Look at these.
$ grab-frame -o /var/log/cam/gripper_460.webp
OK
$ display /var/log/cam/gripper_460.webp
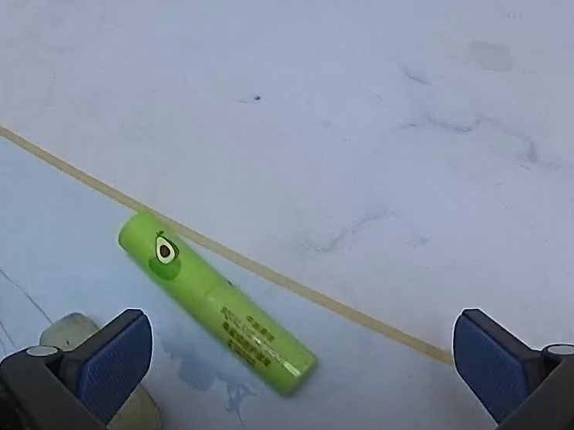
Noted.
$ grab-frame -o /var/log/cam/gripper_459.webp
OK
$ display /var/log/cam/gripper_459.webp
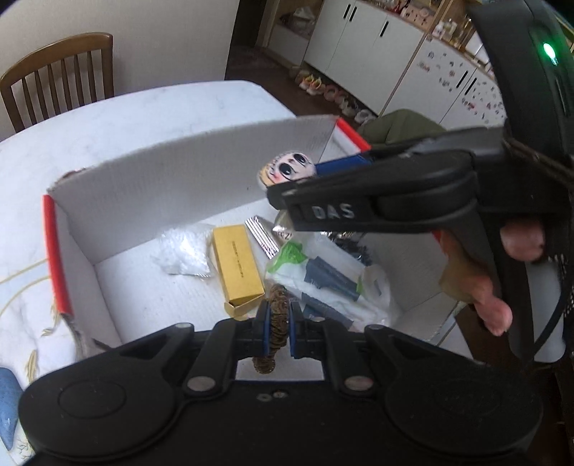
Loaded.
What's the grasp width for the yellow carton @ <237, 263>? Something like 3.2cm.
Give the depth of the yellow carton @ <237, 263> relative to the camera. 22.4cm from the camera.
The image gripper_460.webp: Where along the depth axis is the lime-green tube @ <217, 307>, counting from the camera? Somewhere near 18.1cm.
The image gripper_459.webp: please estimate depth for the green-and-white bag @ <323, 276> That's 19.8cm.
